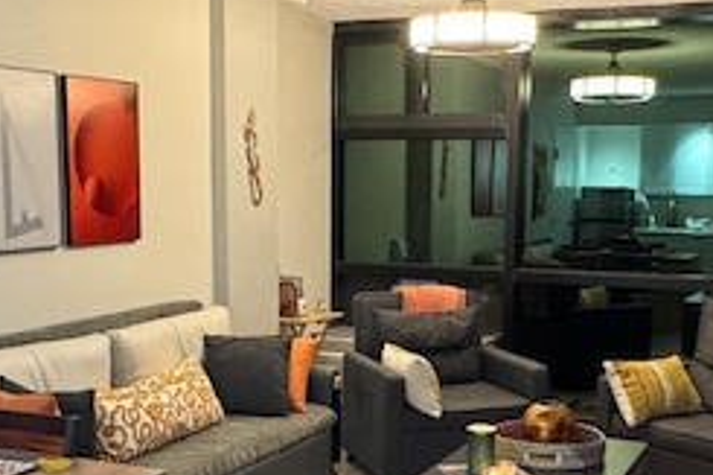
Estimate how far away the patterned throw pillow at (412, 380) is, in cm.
533.6
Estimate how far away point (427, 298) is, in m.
6.227
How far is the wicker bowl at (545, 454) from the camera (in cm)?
402.0
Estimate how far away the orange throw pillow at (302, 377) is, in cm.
522.3
